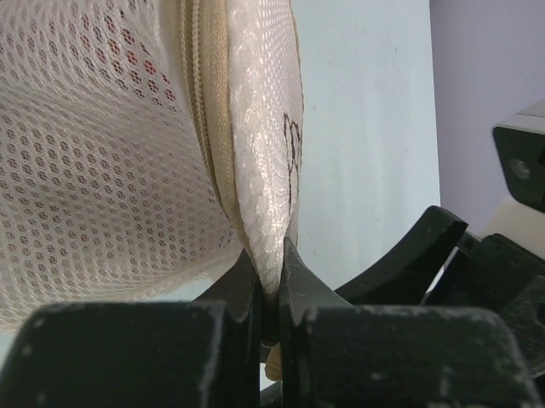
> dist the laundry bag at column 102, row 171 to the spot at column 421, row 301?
19.3cm
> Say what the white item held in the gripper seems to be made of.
Mesh fabric
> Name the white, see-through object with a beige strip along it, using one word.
Bag
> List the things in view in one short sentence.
A white mesh bag with a zipper is held by a black gripper above a pale surface, with part of a white and black device at the right.
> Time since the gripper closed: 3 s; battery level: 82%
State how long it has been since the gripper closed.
3 seconds
